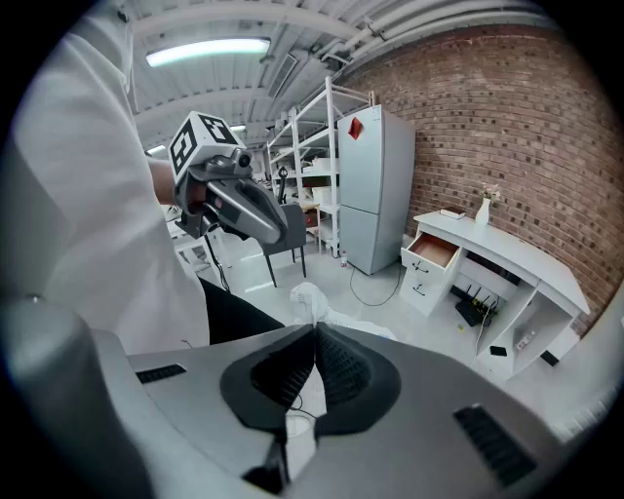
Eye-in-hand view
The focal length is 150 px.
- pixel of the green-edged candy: Not visible
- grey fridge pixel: (377, 188)
